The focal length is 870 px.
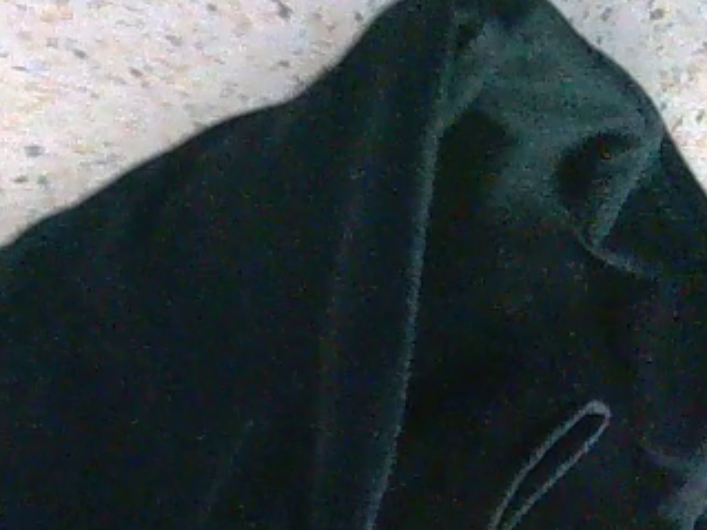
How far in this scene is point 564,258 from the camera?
0.717 feet

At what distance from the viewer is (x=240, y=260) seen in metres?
0.217

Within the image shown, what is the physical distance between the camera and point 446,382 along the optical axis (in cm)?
21.6

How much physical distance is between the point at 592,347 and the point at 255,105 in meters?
0.103

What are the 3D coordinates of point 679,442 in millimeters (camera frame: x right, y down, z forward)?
(72, 40, 206)

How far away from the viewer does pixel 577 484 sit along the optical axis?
0.214m

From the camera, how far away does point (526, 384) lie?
21.2 centimetres

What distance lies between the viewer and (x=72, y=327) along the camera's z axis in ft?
0.732

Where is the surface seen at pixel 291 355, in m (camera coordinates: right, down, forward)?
(-0.015, 0.022, 0.207)

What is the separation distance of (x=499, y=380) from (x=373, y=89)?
0.075 meters

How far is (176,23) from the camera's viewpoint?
229 millimetres

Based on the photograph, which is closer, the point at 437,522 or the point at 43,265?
the point at 437,522

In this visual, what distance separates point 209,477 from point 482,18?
127 mm

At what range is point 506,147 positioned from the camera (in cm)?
21.7

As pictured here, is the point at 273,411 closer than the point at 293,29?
Yes

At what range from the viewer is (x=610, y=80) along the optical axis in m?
0.214

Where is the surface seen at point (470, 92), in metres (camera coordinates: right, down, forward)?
(0.027, -0.041, 0.215)

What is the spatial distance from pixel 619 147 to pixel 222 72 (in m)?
0.100

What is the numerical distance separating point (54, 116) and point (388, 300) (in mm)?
114

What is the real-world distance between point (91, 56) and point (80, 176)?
0.033 m

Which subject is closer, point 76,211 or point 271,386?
point 271,386
